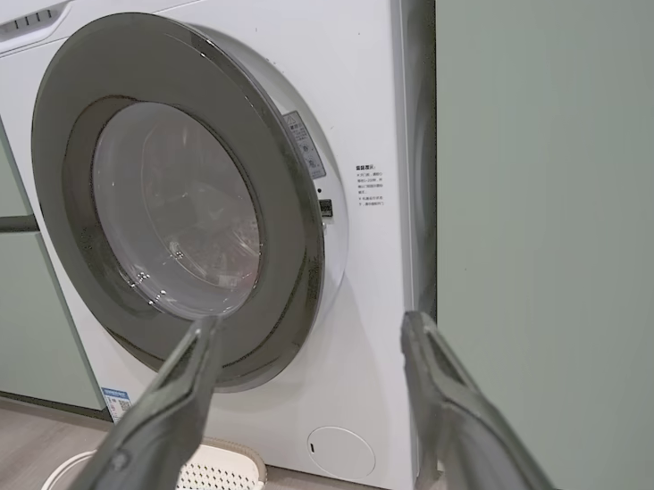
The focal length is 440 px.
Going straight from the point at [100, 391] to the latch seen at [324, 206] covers 64.5 centimeters.
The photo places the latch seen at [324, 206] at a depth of 55.8 centimeters.
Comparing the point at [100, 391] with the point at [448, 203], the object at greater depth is the point at [100, 391].
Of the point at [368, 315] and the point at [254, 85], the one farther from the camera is the point at [368, 315].
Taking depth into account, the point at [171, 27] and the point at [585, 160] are 46.6 centimeters apart.
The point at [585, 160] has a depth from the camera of 44.7 centimeters.
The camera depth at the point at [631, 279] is 47.5 centimeters.
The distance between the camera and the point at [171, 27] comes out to 48.9 centimeters.
